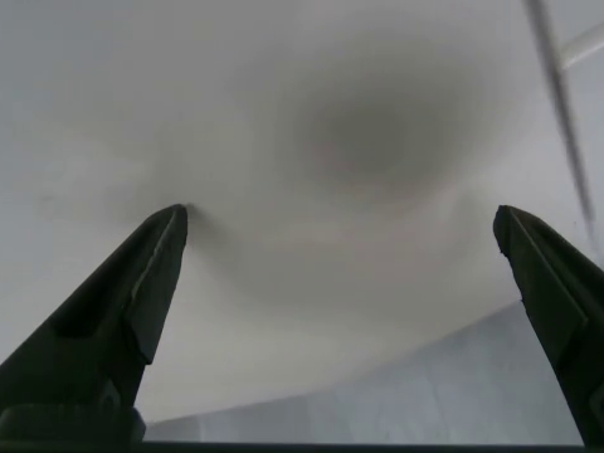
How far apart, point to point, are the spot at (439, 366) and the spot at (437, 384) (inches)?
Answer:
1.1
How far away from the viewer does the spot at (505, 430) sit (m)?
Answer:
0.567
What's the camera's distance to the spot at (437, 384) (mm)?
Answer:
625
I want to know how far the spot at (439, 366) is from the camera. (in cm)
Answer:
62.3
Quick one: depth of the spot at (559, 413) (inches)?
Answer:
21.1
